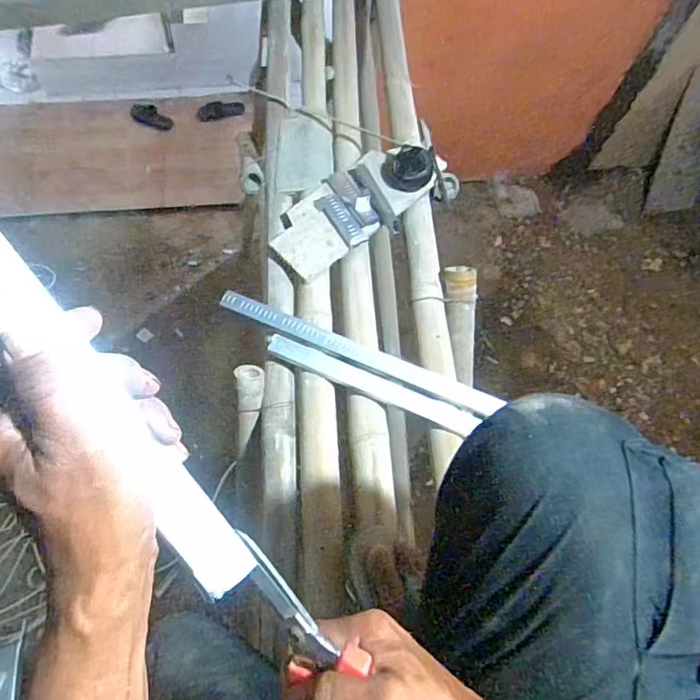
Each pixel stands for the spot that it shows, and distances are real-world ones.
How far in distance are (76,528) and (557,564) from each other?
0.909 feet

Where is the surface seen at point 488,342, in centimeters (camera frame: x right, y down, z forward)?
(71.4, -3.9, 277.4)

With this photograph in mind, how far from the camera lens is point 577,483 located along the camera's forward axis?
331 mm

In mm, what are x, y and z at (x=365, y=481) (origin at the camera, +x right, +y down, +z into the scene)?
(19, 175, 698)

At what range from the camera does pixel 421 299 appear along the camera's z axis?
0.84 m

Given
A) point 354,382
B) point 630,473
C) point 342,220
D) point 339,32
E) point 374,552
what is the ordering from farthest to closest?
point 339,32, point 342,220, point 354,382, point 374,552, point 630,473

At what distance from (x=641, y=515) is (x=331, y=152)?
813 millimetres

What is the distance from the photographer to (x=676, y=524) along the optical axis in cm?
32.9

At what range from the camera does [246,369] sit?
0.75m

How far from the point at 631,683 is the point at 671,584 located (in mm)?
63

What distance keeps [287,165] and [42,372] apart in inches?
32.12

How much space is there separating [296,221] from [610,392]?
2.21 m

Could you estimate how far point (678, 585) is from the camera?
0.33 m

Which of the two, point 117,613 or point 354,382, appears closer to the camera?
point 117,613

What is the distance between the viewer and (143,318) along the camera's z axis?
264.9 cm

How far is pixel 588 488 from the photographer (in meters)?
0.33

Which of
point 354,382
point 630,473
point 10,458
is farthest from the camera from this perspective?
point 354,382

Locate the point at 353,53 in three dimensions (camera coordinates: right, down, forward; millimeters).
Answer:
(5, -647, 1121)

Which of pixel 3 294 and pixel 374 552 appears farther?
pixel 374 552

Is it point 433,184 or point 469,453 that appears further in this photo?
point 433,184

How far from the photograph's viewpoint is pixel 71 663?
216 mm

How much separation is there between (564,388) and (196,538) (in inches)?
104.00

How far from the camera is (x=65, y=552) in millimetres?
215
